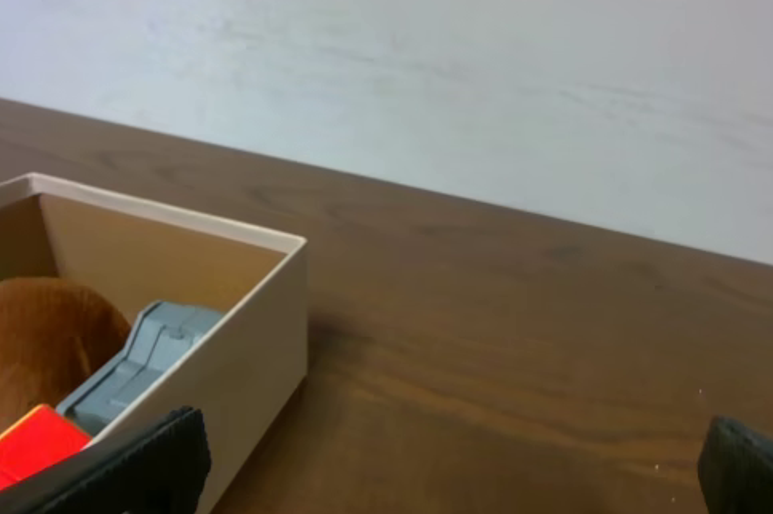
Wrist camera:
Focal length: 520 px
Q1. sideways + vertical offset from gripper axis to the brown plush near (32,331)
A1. 18.2 centimetres to the left; 4.9 centimetres down.

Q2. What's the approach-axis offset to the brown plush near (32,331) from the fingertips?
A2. 11.9 centimetres.

